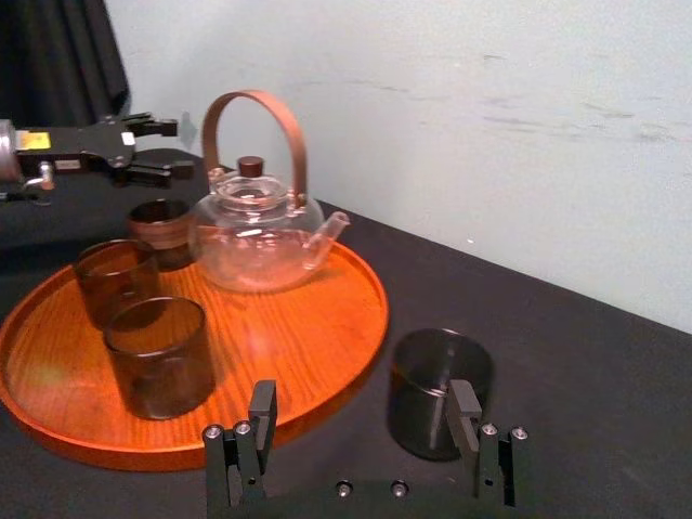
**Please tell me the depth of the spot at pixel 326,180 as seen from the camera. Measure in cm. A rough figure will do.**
roughly 67 cm

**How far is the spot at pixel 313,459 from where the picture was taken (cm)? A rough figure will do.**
roughly 27 cm

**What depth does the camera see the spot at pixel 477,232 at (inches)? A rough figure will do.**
roughly 21 in

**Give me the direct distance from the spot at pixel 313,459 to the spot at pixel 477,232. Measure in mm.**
roughly 352 mm

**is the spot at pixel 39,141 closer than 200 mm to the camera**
nope

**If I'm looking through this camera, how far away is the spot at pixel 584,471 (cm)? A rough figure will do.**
roughly 27 cm

